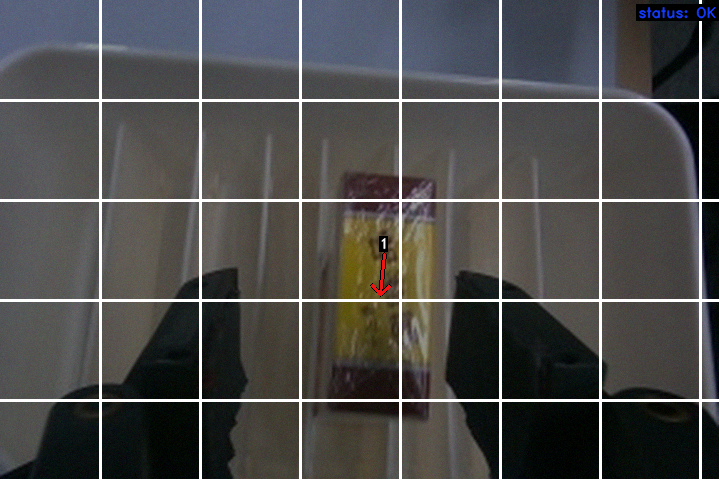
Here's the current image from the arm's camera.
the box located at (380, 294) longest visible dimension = 57 millimeters
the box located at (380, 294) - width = 22 millimeters
